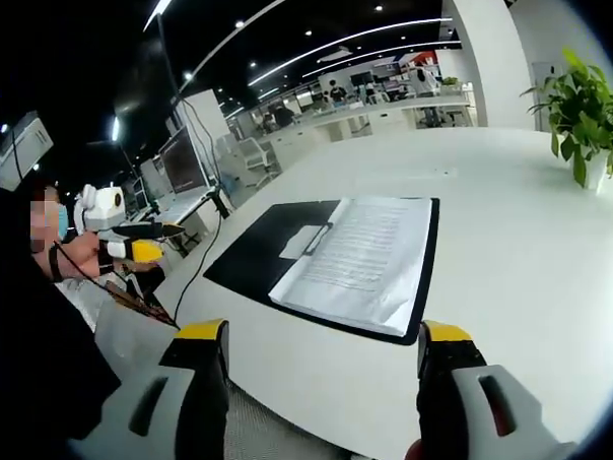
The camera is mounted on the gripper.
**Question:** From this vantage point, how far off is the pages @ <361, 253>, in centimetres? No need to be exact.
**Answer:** Approx. 33 cm.

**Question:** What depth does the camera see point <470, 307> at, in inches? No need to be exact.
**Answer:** Approx. 7 in.

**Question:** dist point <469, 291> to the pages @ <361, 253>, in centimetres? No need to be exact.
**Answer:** Approx. 18 cm.

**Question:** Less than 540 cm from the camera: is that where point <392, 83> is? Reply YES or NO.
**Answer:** YES.

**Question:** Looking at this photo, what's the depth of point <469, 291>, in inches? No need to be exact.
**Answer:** Approx. 8 in.

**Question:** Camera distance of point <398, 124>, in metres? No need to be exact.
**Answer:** Approx. 2.03 m.

